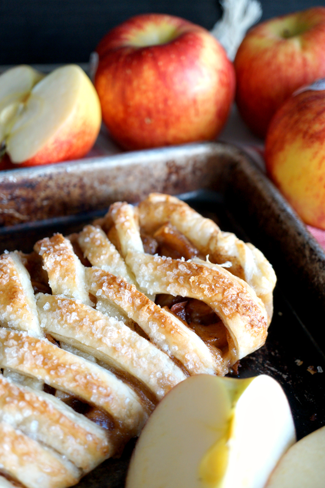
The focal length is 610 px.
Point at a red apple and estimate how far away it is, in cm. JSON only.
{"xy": [163, 82], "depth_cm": 32.6}
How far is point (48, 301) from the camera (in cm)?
23.6
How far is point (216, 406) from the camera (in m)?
0.201
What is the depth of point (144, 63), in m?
0.324
